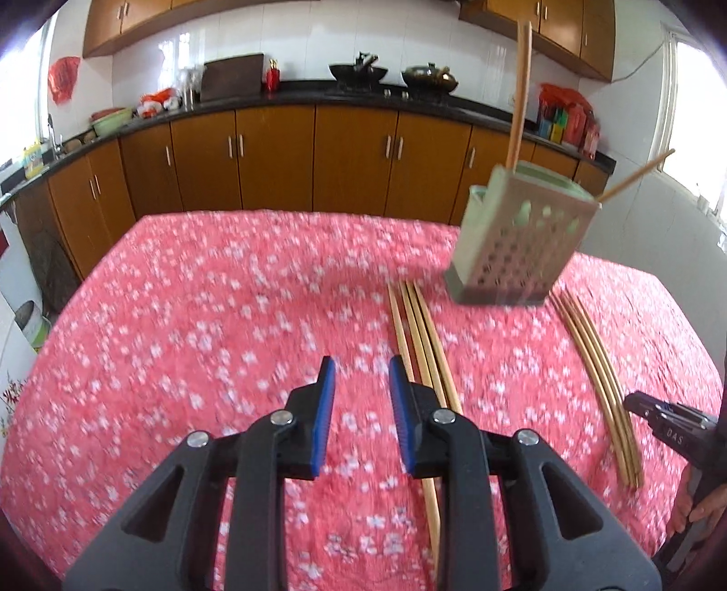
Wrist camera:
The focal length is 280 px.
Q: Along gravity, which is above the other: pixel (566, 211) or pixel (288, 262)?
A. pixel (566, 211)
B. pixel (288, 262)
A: A. pixel (566, 211)
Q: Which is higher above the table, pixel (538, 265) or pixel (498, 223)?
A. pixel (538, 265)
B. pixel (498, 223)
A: B. pixel (498, 223)
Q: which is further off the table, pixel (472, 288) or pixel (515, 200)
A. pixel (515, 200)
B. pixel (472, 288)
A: A. pixel (515, 200)
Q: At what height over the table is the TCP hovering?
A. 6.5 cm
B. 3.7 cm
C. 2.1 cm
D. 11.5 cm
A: A. 6.5 cm
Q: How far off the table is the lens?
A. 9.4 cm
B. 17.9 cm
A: B. 17.9 cm
